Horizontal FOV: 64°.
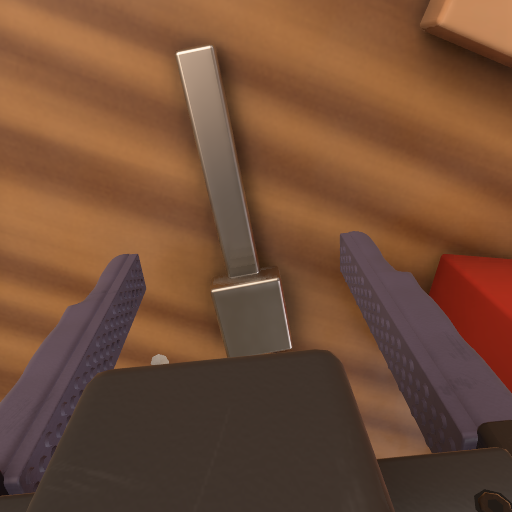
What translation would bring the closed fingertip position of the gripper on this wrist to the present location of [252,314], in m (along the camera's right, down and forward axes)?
(0.004, 0.026, 0.028)

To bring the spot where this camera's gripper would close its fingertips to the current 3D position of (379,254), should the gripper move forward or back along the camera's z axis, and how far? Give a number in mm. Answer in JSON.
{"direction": "back", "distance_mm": 24}

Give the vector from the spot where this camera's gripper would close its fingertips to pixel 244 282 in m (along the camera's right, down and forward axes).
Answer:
(0.001, 0.010, 0.023)

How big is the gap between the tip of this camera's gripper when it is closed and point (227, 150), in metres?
0.047

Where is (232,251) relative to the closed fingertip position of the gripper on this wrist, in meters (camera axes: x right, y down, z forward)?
(-0.005, -0.004, 0.021)

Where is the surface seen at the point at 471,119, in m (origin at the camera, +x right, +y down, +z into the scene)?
(0.094, -0.059, 0.178)

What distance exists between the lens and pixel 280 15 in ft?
0.521

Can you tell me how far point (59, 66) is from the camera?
163 mm

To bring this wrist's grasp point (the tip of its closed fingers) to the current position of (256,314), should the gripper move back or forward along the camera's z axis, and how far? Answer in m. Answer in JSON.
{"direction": "forward", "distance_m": 0.028}

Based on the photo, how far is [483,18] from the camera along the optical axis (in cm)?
14.6

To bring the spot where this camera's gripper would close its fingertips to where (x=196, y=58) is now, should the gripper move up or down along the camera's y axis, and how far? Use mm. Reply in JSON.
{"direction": "up", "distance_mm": 78}

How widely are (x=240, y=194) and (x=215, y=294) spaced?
48 mm

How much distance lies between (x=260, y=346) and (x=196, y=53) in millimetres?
134

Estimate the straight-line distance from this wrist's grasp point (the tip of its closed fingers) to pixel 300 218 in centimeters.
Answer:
4.2

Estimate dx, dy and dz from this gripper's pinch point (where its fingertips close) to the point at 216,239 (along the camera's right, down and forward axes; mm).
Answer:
(-13, -10, 27)

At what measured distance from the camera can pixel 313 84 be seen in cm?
16.9

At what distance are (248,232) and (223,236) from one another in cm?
1.2

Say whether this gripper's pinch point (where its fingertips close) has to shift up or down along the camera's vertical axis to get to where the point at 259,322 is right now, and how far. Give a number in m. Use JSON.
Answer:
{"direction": "down", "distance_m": 0.030}

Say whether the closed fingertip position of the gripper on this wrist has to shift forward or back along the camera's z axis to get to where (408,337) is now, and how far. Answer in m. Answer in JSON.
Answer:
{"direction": "back", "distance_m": 0.067}

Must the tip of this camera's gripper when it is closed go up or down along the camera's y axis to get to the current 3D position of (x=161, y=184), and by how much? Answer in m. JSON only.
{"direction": "up", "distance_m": 0.034}
